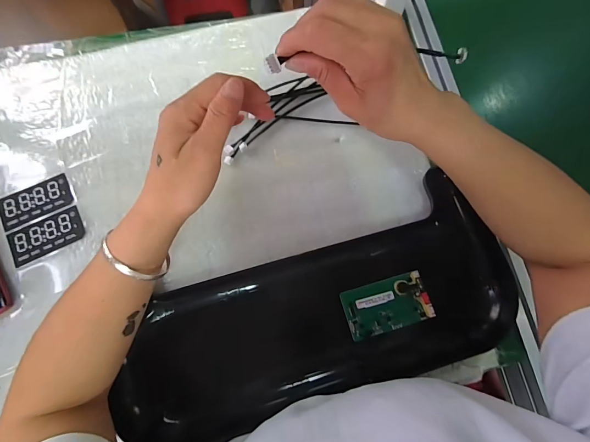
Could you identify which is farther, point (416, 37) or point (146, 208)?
point (416, 37)

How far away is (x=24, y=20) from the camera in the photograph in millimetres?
926

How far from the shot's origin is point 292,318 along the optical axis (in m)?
0.474

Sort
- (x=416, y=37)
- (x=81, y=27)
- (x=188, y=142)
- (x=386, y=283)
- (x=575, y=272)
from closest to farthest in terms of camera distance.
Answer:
(x=188, y=142), (x=575, y=272), (x=386, y=283), (x=416, y=37), (x=81, y=27)

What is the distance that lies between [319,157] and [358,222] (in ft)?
0.364

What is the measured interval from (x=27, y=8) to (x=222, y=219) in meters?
1.041

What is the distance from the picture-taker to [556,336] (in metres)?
0.237

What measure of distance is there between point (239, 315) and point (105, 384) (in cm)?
19.9

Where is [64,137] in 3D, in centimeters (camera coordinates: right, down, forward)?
(-32.7, -11.9, 44.7)

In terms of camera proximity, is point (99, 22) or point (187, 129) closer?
point (187, 129)

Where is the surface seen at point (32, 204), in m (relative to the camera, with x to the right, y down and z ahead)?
(-0.352, -0.022, 0.423)

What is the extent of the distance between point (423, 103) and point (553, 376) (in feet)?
0.732

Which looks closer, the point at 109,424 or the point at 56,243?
the point at 109,424

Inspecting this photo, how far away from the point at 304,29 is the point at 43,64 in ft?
1.658

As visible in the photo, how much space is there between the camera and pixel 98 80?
0.475m

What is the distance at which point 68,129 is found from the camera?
450 millimetres

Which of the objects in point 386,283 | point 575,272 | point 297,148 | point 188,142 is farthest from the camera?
point 297,148

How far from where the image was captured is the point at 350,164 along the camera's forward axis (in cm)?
45.5

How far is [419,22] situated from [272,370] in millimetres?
607

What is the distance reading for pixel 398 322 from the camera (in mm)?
390

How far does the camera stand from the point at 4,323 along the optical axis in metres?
0.383

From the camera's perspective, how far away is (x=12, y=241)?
409 millimetres

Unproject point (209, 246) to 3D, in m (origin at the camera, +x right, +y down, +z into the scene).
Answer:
(-0.113, 0.034, 0.415)
